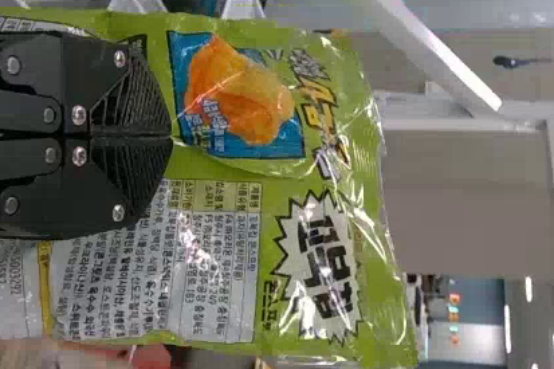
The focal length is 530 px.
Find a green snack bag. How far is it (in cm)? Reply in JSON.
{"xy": [259, 255], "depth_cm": 16.1}
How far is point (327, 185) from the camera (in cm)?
17.5
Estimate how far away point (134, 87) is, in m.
0.148
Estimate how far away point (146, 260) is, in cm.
15.5
